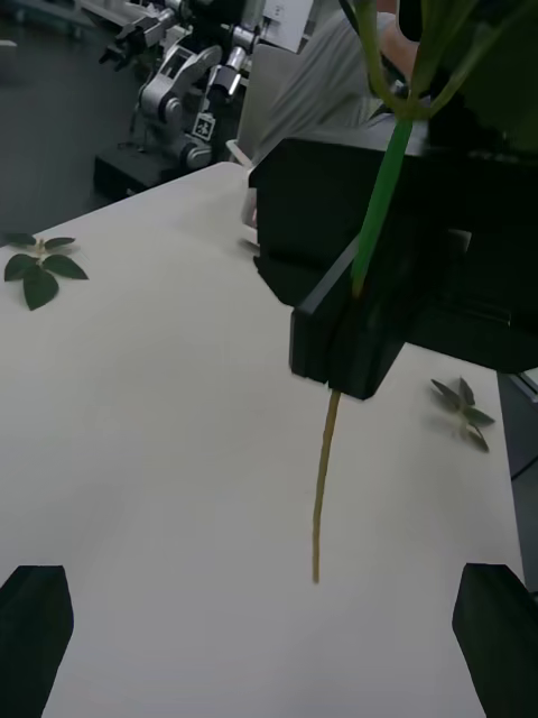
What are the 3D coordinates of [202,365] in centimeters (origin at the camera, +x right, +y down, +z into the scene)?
(-7.7, 0.7, 53.1)

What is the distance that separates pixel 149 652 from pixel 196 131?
2.461 m

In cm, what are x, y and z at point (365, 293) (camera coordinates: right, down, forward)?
(2.6, -1.7, 11.4)

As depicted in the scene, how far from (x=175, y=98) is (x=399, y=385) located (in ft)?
6.822

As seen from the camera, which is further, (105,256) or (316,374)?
(105,256)

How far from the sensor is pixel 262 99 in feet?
5.005

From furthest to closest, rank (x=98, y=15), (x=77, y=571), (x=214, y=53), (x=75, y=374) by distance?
(x=98, y=15) > (x=214, y=53) > (x=75, y=374) > (x=77, y=571)

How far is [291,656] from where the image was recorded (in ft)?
1.074

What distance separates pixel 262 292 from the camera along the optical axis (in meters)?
0.704

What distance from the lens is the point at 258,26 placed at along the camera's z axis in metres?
2.128

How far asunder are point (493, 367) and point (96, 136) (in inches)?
135.23

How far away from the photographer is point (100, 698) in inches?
10.76

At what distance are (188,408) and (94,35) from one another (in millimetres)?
5866

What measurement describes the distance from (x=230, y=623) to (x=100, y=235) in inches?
22.23

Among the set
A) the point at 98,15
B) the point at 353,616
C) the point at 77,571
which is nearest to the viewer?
the point at 77,571

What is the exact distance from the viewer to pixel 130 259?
0.649 metres

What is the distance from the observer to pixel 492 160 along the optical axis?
11.8 cm

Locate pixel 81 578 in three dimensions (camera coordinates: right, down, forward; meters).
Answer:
(-0.136, 0.160, 0.319)

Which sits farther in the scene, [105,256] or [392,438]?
[105,256]

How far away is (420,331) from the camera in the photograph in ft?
0.510

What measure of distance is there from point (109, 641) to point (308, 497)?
8.43 inches

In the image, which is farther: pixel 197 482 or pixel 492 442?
pixel 492 442

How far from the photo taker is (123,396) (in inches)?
17.98
